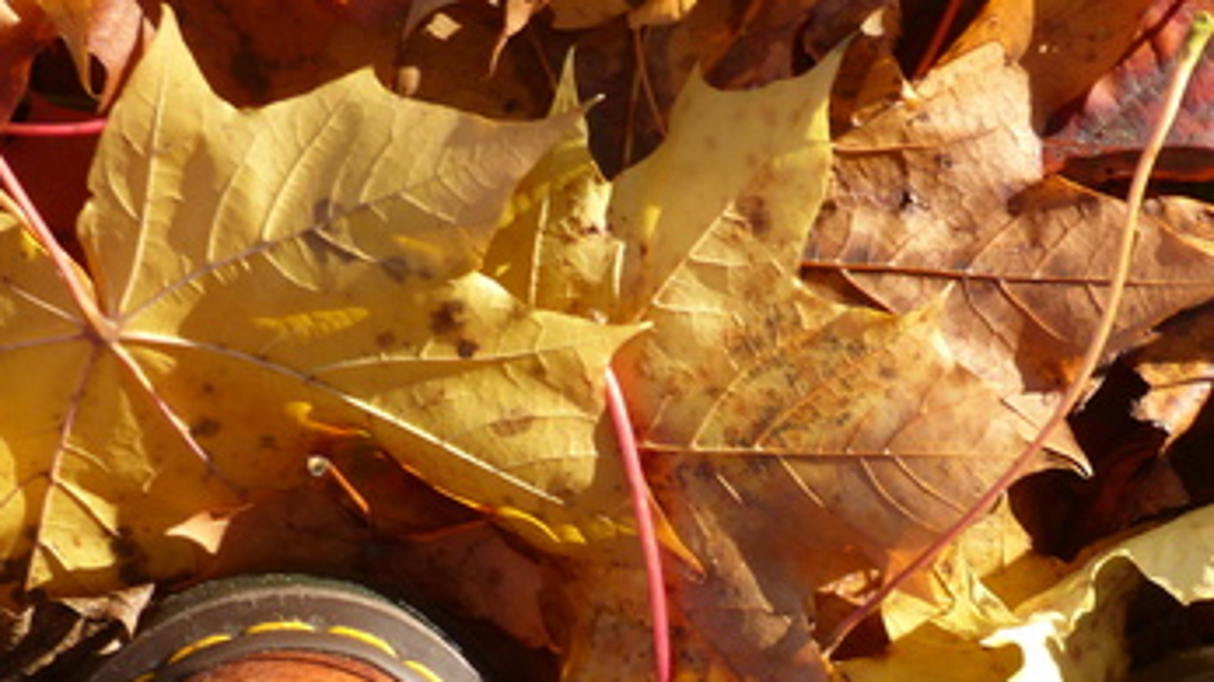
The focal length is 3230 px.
Checking: how far is the yellow maple leaf near (173, 344) from the brown dried leaf near (998, 232)?
Answer: Approximately 15.5 cm
